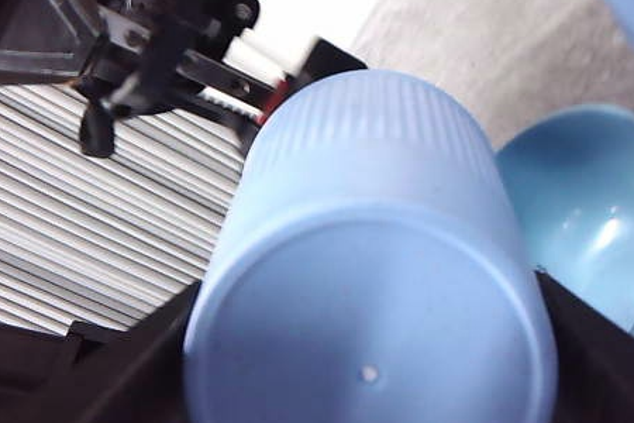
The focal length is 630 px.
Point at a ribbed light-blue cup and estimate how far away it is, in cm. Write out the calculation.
Pixel: (371, 340)
Edge pixels: (206, 279), (534, 279)
Apparent size = 534 - 206 = 328 px
Actual size ≈ 4.7 cm
Depth = focal length · actual size / apparent size = 630 · 4.7 / 328 = 9.0 cm
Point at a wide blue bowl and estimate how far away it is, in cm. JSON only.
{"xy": [614, 216], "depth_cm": 25.5}
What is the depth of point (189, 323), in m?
0.103
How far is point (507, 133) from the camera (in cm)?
38.5
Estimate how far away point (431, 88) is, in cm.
13.7
